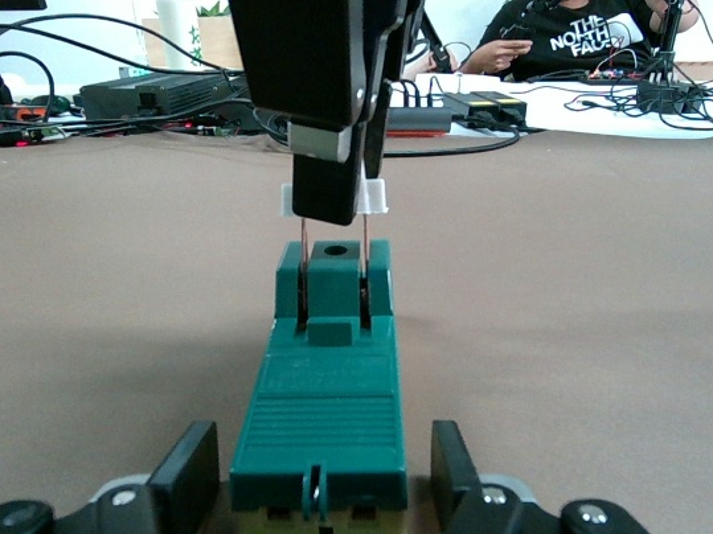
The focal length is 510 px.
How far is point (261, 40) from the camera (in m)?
0.129
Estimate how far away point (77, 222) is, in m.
0.366
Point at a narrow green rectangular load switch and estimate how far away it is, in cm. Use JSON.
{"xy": [318, 479], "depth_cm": 12.5}
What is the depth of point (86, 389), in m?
0.198
